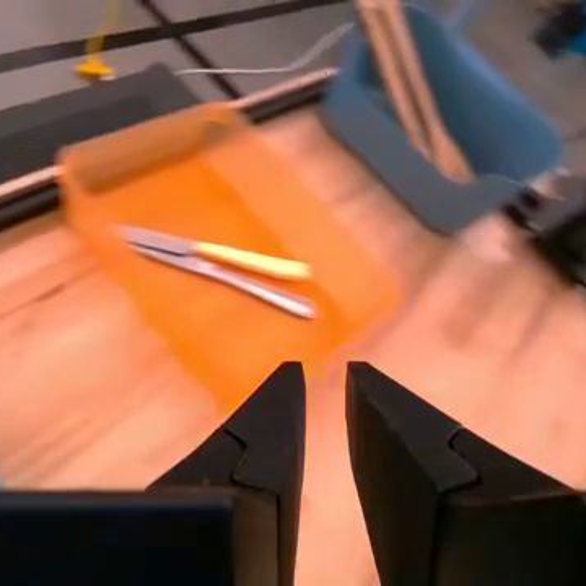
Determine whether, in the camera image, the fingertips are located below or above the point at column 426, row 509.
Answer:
Above.
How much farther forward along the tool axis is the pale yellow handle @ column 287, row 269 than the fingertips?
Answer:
37.6 centimeters.
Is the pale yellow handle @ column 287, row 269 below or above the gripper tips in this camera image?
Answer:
Above.
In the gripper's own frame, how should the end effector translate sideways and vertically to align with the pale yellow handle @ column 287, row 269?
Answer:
Left: 0.4 centimeters / down: 8.8 centimeters.
